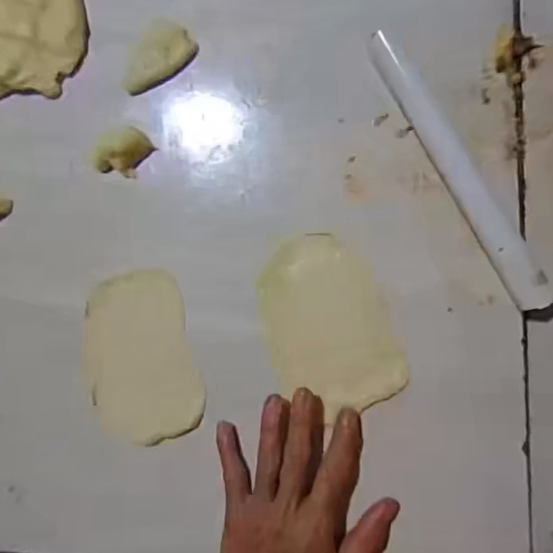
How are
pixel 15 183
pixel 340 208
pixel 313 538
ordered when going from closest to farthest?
1. pixel 313 538
2. pixel 340 208
3. pixel 15 183

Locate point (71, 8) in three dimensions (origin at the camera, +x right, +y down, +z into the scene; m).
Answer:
(-0.181, -0.237, 0.428)

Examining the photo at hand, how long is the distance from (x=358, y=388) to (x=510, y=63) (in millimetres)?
275

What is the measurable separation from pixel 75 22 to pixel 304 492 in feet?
1.412

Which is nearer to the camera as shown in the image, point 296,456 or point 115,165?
point 296,456

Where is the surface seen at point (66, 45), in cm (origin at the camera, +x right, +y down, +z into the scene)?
(-18.5, -20.4, 43.0)

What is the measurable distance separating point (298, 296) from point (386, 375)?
0.294ft

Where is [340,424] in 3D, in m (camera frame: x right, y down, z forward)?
(0.047, 0.109, 0.379)

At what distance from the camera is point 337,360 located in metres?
0.391

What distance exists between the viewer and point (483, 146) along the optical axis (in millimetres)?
385

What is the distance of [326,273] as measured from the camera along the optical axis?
0.393 m

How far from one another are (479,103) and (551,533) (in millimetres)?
321

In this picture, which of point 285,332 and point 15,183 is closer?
point 285,332

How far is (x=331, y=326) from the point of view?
39.3cm

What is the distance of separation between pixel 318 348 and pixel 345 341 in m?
0.022

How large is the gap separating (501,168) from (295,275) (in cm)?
17.8

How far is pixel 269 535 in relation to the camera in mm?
361

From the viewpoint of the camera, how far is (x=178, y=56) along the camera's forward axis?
16.23 inches

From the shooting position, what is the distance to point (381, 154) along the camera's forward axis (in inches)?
15.70

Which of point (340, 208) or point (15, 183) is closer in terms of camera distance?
point (340, 208)

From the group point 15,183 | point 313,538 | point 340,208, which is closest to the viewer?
point 313,538

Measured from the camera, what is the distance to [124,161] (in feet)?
1.375

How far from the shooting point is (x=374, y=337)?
1.277ft
